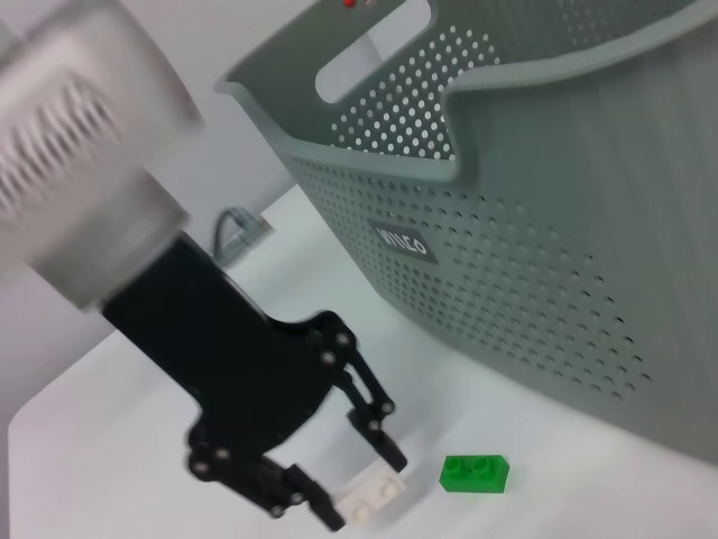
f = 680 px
proximity winner the point at (145, 229) vs the small white block at (370, 494) = point at (145, 229)
depth reading for the point at (449, 215) (centimeters) = 27.9
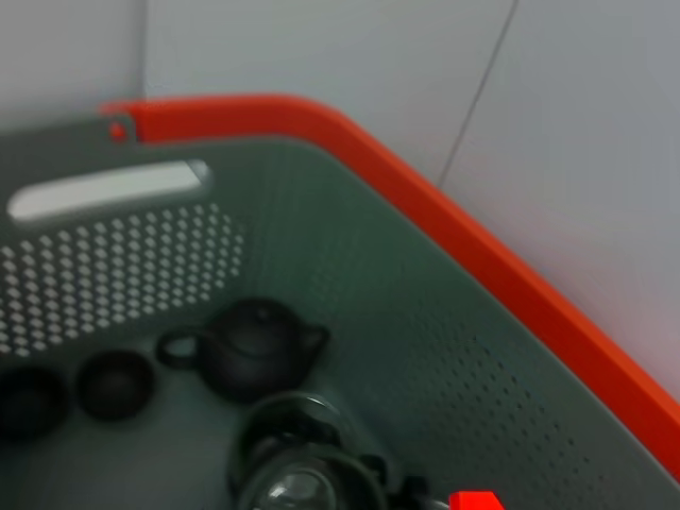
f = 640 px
proximity winner the point at (156, 66) vs the dark teapot at (245, 345) = dark teapot at (245, 345)
depth reading for the point at (310, 456) (centimeters) = 33.6
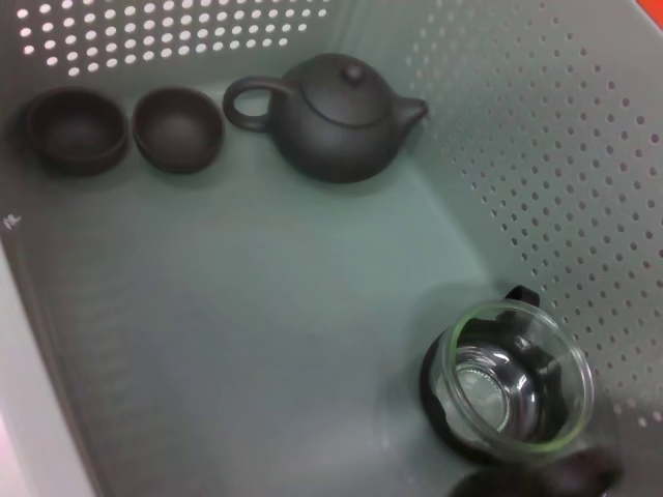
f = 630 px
depth reading for the dark teapot at (332, 109) (centimeters) = 34.3
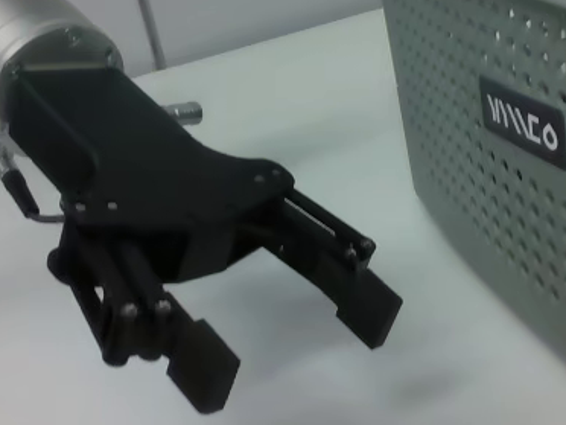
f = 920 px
depth reading for the point at (346, 300) (centimeters) = 32.0
